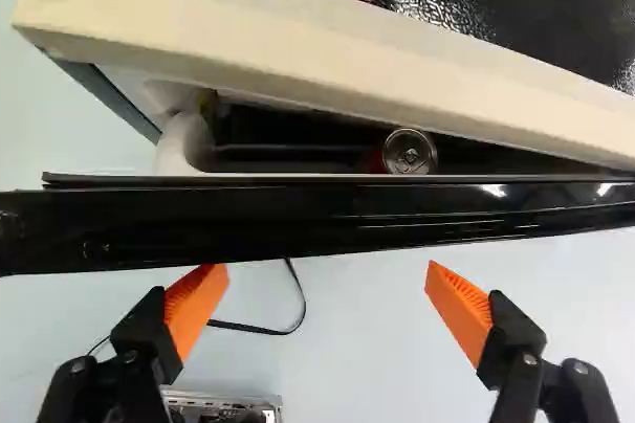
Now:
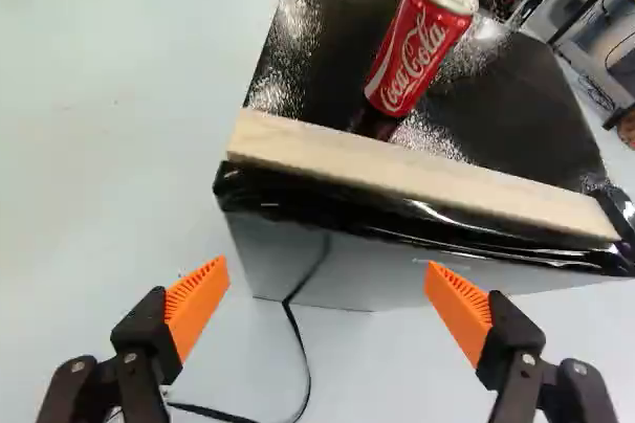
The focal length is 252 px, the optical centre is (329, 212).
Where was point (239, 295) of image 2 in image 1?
hidden
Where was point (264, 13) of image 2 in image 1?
out of view
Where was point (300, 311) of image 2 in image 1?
hidden
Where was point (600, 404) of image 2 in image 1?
on the gripper
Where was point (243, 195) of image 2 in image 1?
moved
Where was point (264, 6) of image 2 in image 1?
out of view
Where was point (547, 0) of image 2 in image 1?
out of view
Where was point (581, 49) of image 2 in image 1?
out of view
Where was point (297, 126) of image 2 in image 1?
out of view
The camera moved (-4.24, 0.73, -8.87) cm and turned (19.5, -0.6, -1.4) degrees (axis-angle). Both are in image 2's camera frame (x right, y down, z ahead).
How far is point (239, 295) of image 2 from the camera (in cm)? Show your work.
Match in image 1: hidden, so can't triangulate
Depth ≈ 85.3 cm
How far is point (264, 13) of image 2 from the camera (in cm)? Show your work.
Match in image 1: out of view, so can't triangulate
Depth ≈ 153.5 cm
